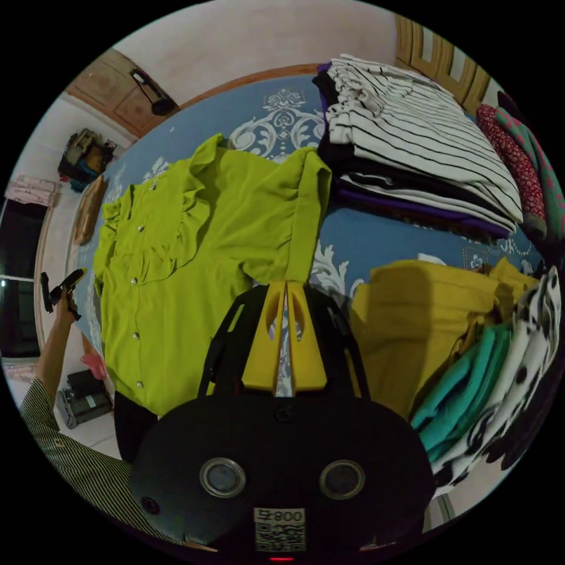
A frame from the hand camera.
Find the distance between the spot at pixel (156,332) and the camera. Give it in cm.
Depth: 33.6 centimetres.
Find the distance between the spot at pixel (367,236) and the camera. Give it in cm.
Depth: 23.9 centimetres.
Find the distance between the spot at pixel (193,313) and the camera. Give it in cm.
Depth: 30.0 centimetres.
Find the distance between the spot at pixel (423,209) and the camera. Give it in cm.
Depth: 17.0 centimetres.
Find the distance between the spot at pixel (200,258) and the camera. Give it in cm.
Depth: 29.8 centimetres.
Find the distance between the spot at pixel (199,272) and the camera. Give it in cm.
Depth: 29.8 centimetres.
